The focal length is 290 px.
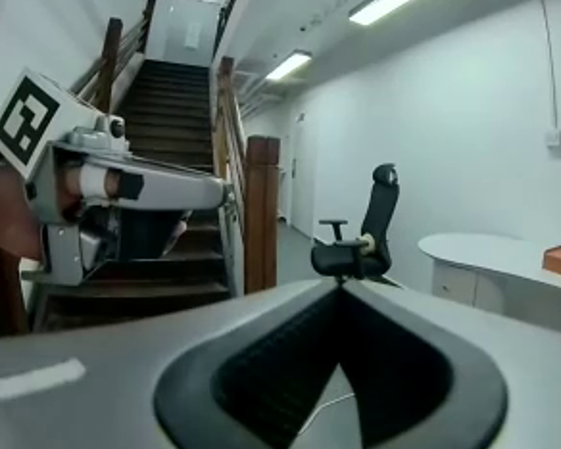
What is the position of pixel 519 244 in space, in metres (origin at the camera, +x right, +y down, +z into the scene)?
(1.238, 0.183, 1.253)

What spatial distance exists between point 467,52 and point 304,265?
260.5 cm

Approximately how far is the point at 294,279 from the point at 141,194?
2.803m

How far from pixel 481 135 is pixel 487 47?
1.929 ft

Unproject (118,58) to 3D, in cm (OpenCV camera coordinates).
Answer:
(-231.2, -206.7, 337.1)

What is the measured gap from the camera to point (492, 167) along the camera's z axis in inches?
56.72

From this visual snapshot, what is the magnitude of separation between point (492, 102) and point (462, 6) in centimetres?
77.7

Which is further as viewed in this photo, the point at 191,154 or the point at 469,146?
the point at 191,154

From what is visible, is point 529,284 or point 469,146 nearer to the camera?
point 529,284

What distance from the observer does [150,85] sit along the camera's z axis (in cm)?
412.6

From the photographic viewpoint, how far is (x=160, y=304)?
6.499 ft

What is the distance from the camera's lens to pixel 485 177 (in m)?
1.505

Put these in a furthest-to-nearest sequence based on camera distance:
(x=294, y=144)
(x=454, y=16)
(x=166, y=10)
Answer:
(x=166, y=10) → (x=294, y=144) → (x=454, y=16)

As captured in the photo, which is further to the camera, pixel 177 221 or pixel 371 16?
pixel 371 16

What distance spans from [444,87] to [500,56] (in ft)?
1.602

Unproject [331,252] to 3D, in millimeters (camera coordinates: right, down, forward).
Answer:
(383, 222, 2259)

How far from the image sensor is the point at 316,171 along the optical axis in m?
3.926

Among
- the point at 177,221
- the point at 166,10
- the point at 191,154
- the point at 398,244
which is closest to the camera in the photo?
the point at 177,221

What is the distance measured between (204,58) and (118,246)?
24.842 feet

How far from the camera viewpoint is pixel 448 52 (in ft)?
5.157

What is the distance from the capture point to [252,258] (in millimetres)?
1635

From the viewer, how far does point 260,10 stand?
6.235 feet

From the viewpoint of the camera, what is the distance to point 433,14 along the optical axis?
5.293 ft
